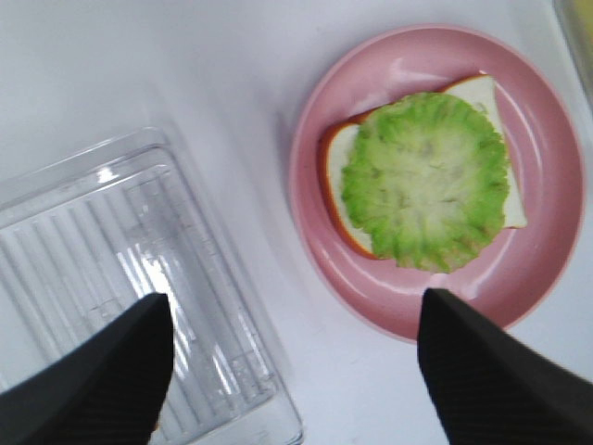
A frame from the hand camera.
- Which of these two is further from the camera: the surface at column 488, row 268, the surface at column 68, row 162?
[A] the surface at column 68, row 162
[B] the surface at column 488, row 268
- [B] the surface at column 488, row 268
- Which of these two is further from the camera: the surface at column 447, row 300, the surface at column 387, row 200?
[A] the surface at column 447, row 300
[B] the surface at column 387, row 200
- [B] the surface at column 387, row 200
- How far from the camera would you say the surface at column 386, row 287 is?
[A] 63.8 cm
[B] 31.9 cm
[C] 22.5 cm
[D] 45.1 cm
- [B] 31.9 cm
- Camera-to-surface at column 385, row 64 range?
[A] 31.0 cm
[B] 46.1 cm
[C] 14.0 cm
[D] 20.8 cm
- [A] 31.0 cm
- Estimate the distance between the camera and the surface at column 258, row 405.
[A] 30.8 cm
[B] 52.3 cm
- [A] 30.8 cm
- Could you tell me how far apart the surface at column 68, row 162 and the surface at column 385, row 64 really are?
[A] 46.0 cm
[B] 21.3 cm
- [B] 21.3 cm
